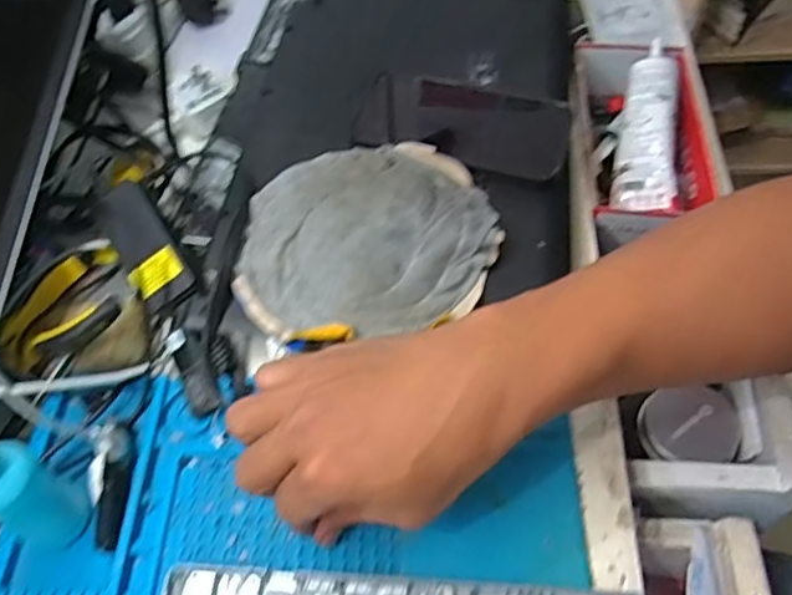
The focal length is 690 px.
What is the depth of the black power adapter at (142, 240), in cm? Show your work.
Edges: (112, 187), (178, 306)
True span ≈ 8.9 cm
Apparent span = √((178 − 112)² + (306 − 187)²) = 136 px
Depth = focal length × true span / apparent span = 690 × 8.9 / 136 = 45.2 cm
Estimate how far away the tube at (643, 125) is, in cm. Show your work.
Edges: (658, 38), (639, 212)
True span ≈ 13.5 cm
Apparent span = √((658 − 639)² + (212 − 38)²) = 175 px
Depth = focal length × true span / apparent span = 690 × 13.5 / 175 = 53.2 cm
